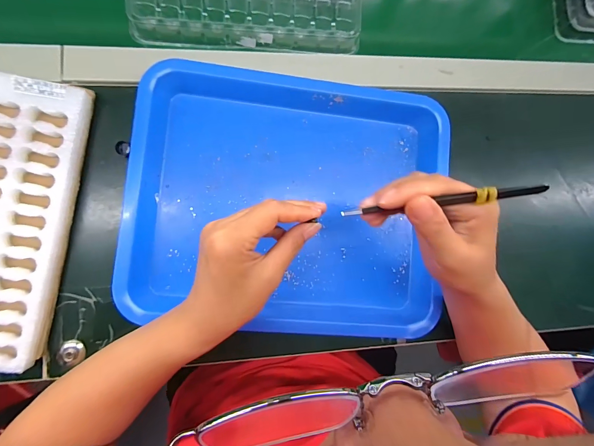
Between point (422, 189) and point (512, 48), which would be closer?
point (422, 189)

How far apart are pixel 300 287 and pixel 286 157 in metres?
0.145

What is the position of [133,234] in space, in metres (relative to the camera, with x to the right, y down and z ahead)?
(-0.157, 0.010, 0.298)

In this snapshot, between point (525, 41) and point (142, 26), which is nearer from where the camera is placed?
point (142, 26)

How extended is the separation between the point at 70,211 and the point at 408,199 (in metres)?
0.318

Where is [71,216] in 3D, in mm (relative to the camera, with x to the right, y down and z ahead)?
(-227, -6, 312)

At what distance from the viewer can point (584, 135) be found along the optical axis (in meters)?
0.400

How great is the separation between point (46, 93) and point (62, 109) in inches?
0.84

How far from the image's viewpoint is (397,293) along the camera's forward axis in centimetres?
36.3

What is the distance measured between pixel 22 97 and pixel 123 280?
0.660 feet

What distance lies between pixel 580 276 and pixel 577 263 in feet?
0.052

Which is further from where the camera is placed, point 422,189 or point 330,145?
point 330,145

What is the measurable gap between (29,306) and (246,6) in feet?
1.219

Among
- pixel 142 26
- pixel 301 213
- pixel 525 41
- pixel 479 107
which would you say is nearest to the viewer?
pixel 301 213

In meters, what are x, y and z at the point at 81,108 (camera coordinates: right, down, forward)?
(-0.212, -0.113, 0.301)

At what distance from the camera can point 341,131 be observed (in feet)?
1.173

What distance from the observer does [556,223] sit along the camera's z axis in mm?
400

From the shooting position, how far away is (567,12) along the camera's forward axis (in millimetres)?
401

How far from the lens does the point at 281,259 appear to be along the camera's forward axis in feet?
0.785

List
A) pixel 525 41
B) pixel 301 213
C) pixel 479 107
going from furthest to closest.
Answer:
1. pixel 525 41
2. pixel 479 107
3. pixel 301 213

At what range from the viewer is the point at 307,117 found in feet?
1.153

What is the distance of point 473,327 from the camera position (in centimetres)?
29.9

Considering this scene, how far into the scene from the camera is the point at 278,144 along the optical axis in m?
0.348
